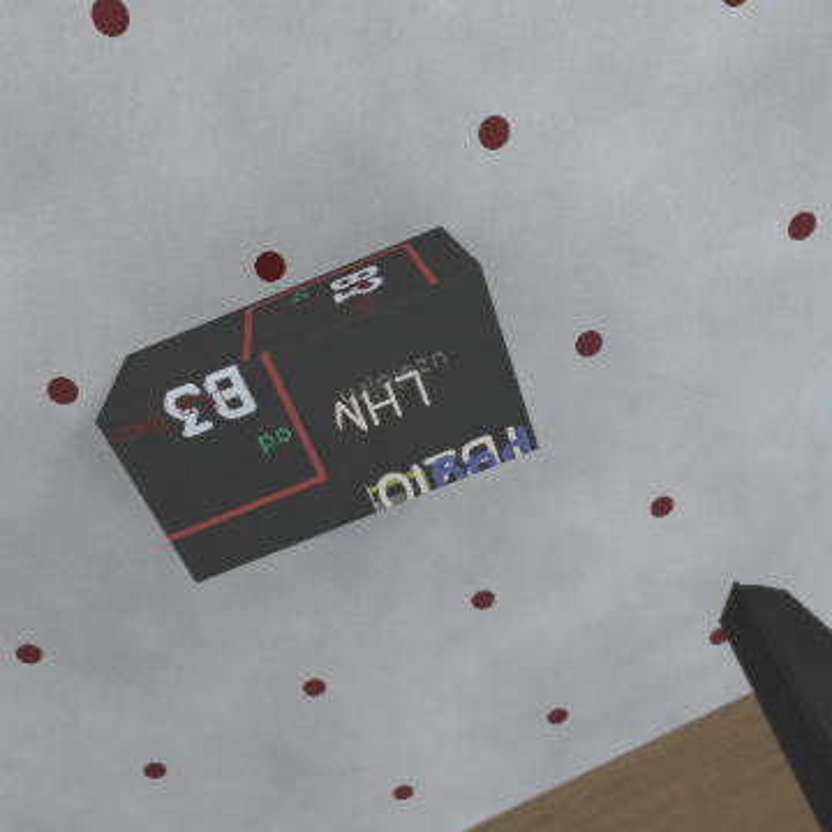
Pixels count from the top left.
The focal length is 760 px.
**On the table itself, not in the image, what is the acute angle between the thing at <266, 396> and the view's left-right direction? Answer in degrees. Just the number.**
19

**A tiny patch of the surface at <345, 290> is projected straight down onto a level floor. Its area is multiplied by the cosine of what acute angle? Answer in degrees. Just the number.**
90

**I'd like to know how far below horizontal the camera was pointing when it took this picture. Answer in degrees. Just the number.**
63

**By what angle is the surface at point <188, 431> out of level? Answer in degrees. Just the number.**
0

